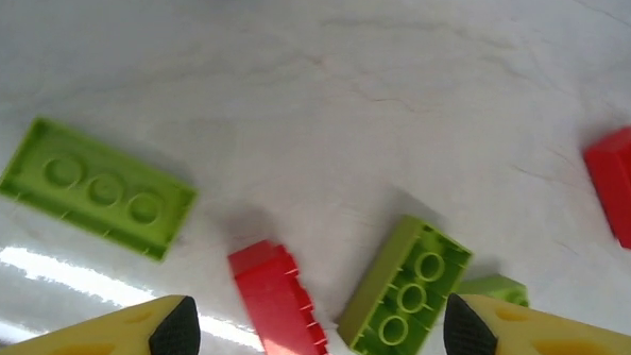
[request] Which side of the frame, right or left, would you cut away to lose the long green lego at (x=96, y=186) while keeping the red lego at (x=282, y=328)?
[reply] Left
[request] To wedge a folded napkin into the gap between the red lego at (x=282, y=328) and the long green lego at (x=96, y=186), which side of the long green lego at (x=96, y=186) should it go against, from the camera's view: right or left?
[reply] Right
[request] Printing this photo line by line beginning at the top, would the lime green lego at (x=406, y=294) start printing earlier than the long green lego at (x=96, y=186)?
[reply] No
